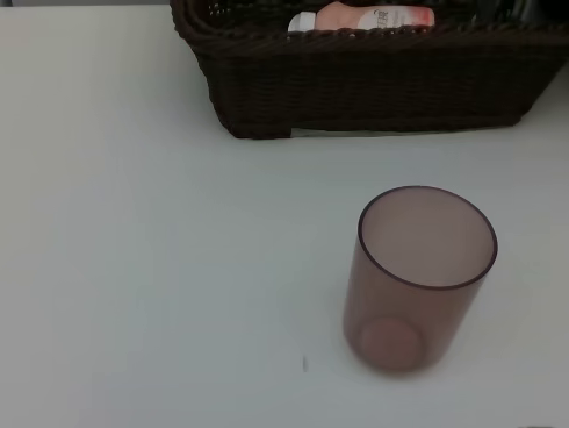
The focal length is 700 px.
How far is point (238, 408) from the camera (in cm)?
39.3
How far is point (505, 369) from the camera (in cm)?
41.5
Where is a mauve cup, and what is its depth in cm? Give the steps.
Location: (427, 244)
Edges: (406, 370), (435, 189)
Span in the image = √((435 - 406)² + (370 - 189)²) = 183 px
Physical span ≈ 10.3 cm
Depth = focal length × physical span / span in the image = 700 × 10.3 / 183 = 39.4 cm
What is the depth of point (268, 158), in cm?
51.9
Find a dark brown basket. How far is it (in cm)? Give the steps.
Location: (458, 75)
Edges: (201, 69), (559, 69)
Span in the image = 559 - 201 = 358 px
Physical span ≈ 24.8 cm
Depth = focal length × physical span / span in the image = 700 × 24.8 / 358 = 48.5 cm
